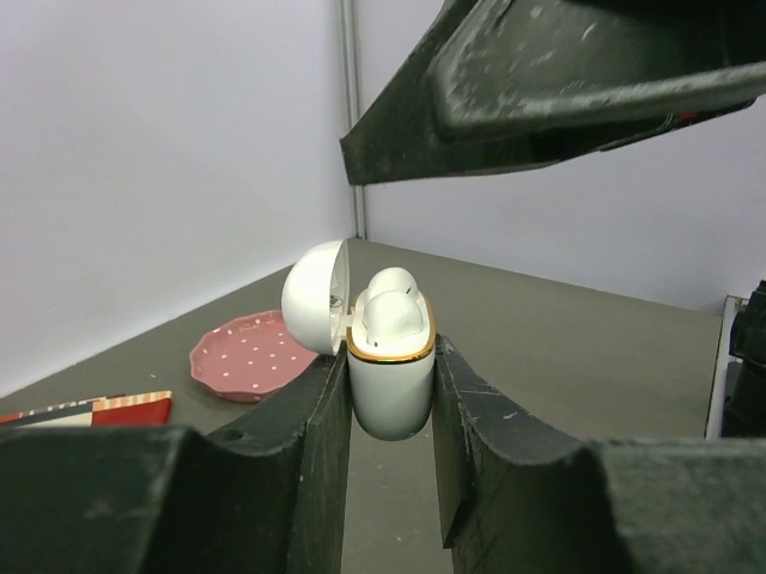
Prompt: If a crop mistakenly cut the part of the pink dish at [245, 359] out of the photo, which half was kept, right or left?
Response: right

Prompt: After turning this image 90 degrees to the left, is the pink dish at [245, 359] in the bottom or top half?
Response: bottom

